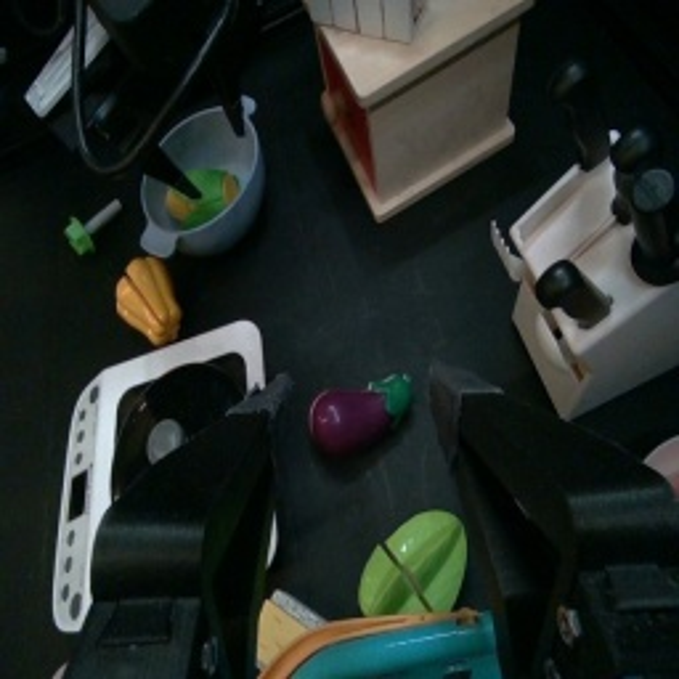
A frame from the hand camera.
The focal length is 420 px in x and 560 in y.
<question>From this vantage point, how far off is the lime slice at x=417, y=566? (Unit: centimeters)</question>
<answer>roughly 26.5 cm</answer>
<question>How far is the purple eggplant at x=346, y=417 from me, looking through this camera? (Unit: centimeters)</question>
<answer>roughly 31.0 cm</answer>
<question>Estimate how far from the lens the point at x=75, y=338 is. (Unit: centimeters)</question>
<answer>roughly 44.8 cm</answer>
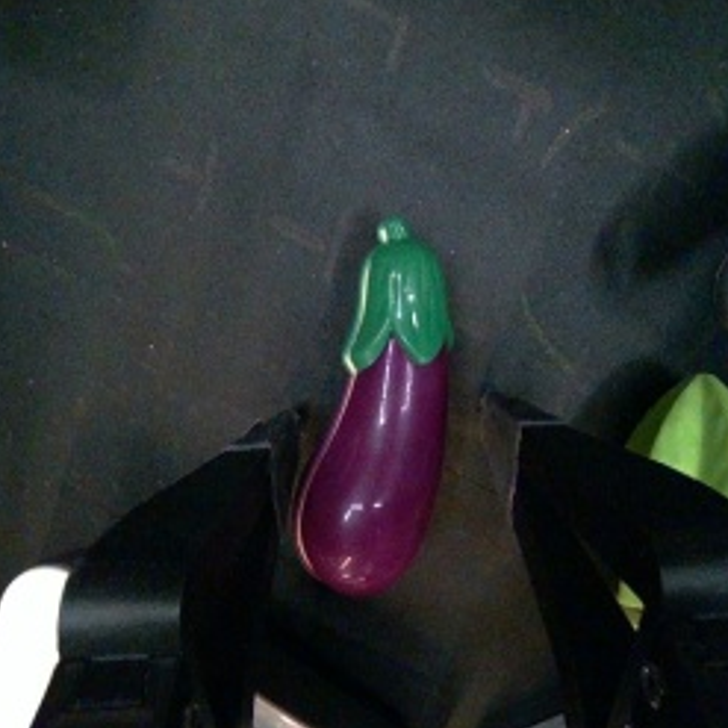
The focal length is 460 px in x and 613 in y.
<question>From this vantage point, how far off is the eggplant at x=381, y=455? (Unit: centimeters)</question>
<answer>roughly 13.4 cm</answer>
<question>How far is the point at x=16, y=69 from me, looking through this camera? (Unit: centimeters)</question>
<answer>roughly 16.1 cm</answer>
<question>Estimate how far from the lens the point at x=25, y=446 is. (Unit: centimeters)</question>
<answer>roughly 18.4 cm</answer>
